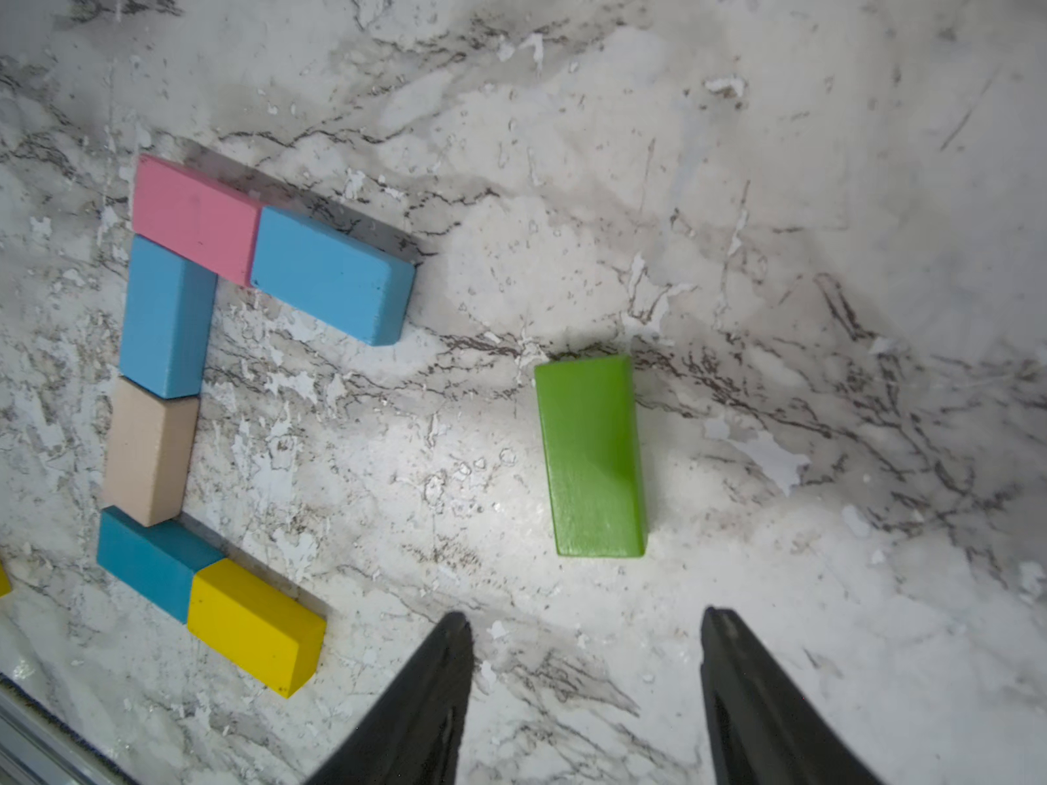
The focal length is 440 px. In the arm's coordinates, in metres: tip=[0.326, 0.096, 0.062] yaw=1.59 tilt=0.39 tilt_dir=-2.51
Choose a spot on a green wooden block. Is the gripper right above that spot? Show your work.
Green wooden block: at (593, 454)
Where the gripper would land: (613, 538)
Error right in the picture ≈ -0.007 m
Error up in the picture ≈ 0.025 m
Picture right, in the arm's axes = (cos(yaw), sin(yaw)) = (cos(1.59), sin(1.59)) = (-0.019, 1.000)
Picture up, in the arm's axes = (-sin(yaw), cos(yaw)) = (-1.000, -0.019)
Move = error right × picture right + error up × picture up = -0.007 × (-0.019, 1.000) + 0.025 × (-1.000, -0.019) = (-0.025, -0.007) m
New position = tip + move = (0.326, 0.096) + (-0.025, -0.007) = (0.301, 0.089) m
Length of the move = √((-0.025)² + (-0.007)²) = 0.026 m
Lined up (within 0.02 m)? 0.026 ≥ 0.02, so no
